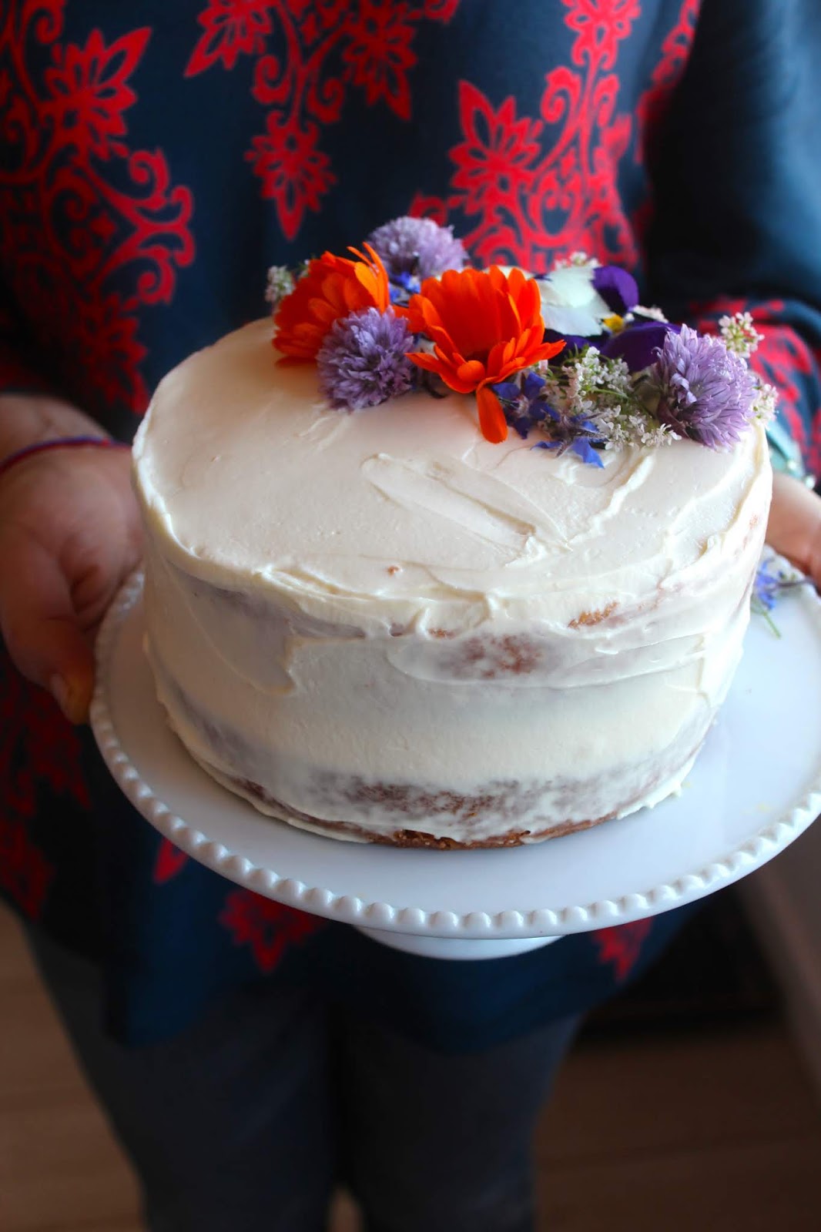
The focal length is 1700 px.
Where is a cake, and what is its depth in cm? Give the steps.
Pixel: (435, 595)
Edges: (149, 541), (736, 650)
Size in pixels = sqrt((736 - 149)^2 + (650 - 541)^2) = 597 px
Actual size: about 18.8 cm
Distance = focal length * actual size / size in pixels = 1700 * 18.8 / 597 = 53.5 cm
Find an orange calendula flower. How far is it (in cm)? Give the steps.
Pixel: (480, 334)
Edges: (464, 270), (504, 439)
Size in pixels = sqrt((504 - 464)^2 + (439 - 270)^2) = 174 px
Actual size: about 5.6 cm
Distance = focal length * actual size / size in pixels = 1700 * 5.6 / 174 = 54.7 cm
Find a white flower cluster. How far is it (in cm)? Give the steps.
Pixel: (604, 400)
Edges: (541, 363), (668, 443)
Size in pixels = sqrt((668 - 541)^2 + (443 - 363)^2) = 150 px
Actual size: about 4.9 cm
Distance = focal length * actual size / size in pixels = 1700 * 4.9 / 150 = 55.5 cm
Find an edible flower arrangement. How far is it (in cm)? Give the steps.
Pixel: (514, 344)
Edges: (270, 292), (773, 400)
Size in pixels = sqrt((773 - 270)^2 + (400 - 292)^2) = 514 px
Actual size: about 16.9 cm
Distance = focal length * actual size / size in pixels = 1700 * 16.9 / 514 = 55.9 cm
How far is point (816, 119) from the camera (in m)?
0.676
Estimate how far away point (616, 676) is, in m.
0.527
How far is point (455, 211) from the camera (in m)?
0.667
